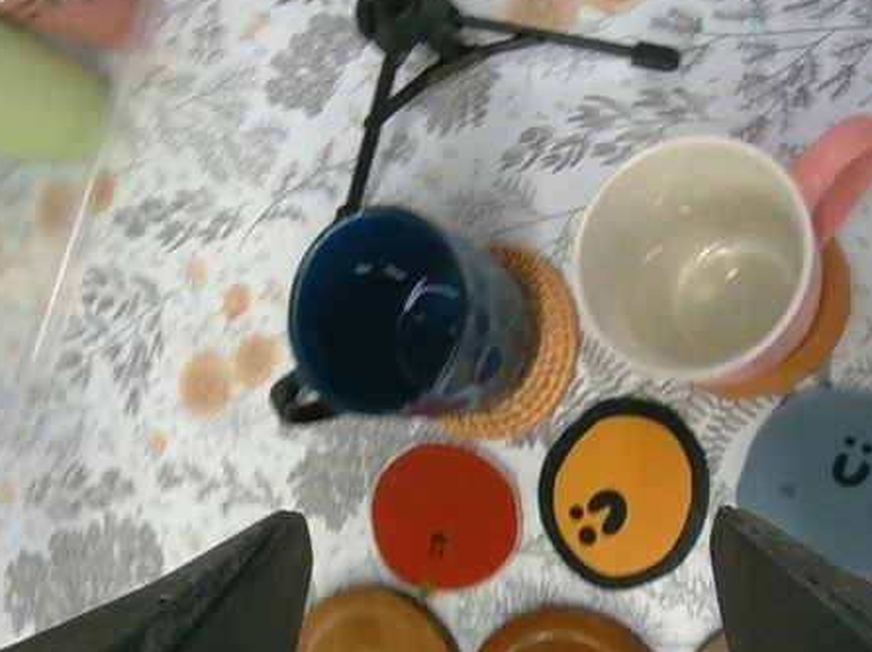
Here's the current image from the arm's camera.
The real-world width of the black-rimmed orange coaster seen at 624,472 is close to 8.5 cm.
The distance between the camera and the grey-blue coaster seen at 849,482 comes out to 36.2 cm.
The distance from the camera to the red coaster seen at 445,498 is 44.0 cm.
